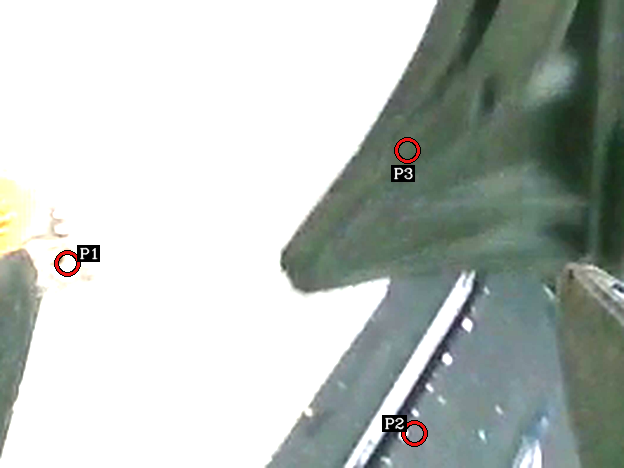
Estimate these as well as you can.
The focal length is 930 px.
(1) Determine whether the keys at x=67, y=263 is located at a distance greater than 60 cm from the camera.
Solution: no
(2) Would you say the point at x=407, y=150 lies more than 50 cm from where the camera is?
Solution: no
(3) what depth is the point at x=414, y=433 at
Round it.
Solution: about 38 cm
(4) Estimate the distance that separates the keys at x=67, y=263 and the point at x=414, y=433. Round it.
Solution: about 16 cm
